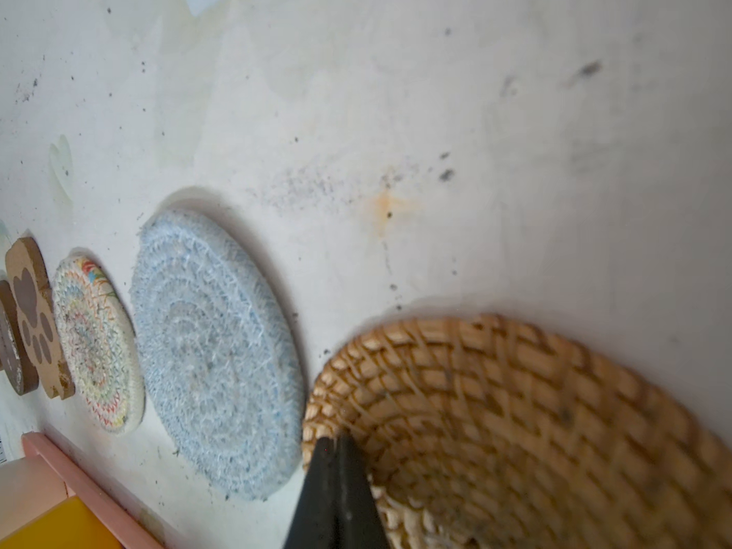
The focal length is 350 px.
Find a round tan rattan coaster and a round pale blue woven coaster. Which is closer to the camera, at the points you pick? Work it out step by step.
Round tan rattan coaster: at (522, 444), depth: about 6.8 cm
Round pale blue woven coaster: at (218, 358), depth: about 12.7 cm
Depths: 6.8 < 12.7
Answer: round tan rattan coaster
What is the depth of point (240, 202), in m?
0.113
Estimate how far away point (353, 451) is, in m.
0.085
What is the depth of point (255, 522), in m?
0.145
